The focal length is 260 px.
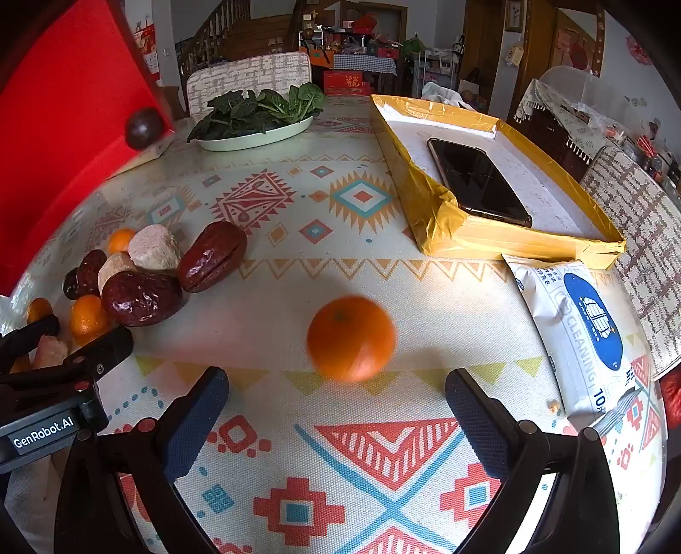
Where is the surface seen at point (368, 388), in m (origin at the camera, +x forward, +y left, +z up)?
(0.111, -0.015, -0.042)

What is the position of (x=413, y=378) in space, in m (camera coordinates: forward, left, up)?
(0.114, -0.036, -0.039)

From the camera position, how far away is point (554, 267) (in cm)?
12.3

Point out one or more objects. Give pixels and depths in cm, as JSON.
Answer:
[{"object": "round orange mandarin", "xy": [350, 338], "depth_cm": 9.6}, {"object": "patterned cloth tabletop", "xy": [324, 239], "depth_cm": 16.8}]

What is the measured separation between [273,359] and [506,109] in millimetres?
2915

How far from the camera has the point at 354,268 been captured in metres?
0.153

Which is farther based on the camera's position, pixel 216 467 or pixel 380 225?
pixel 380 225

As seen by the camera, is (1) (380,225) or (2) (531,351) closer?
(2) (531,351)

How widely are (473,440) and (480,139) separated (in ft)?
1.372

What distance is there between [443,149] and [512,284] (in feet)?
0.591

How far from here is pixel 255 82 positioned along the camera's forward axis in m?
0.579

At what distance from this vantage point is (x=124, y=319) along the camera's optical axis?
0.107 metres

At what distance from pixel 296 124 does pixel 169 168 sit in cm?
17.3

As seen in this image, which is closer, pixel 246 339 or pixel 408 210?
pixel 246 339

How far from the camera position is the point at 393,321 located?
132mm

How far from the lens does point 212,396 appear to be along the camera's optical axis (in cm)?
8.8

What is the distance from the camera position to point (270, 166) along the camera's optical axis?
0.236 metres

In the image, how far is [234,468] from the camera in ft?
0.289
